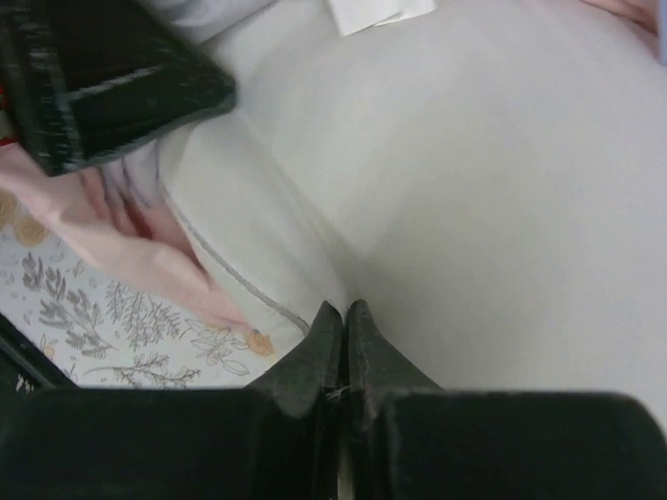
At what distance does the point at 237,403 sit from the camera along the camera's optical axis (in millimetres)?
33

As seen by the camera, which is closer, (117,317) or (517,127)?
(517,127)

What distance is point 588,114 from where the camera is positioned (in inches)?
7.31

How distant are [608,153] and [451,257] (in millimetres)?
78

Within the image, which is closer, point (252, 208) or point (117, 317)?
point (252, 208)

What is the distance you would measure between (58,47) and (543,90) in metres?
0.18

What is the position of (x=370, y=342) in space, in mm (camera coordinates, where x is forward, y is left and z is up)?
(102, -9, -21)

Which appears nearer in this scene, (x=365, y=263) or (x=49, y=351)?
(x=365, y=263)

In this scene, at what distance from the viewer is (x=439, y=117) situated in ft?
0.63

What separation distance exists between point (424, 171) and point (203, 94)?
0.10 m

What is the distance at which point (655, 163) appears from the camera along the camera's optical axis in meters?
0.18

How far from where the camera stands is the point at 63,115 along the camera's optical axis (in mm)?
152

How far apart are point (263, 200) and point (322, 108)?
4.8 cm

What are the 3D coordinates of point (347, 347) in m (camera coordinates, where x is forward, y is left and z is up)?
(0.107, -0.003, -0.023)

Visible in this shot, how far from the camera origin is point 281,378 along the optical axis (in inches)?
3.29

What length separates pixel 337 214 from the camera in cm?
19.4

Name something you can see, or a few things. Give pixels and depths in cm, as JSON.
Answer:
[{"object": "pillow", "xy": [528, 186], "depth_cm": 18.7}]

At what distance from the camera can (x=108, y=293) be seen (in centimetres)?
35.6
